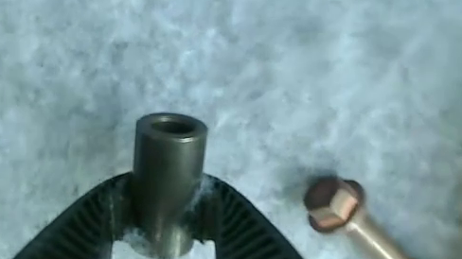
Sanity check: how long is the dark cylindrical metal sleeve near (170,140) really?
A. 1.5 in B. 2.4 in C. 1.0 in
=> A.
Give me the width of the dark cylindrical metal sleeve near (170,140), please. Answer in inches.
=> 0.7 in
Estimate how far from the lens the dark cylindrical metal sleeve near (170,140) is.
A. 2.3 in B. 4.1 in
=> B.
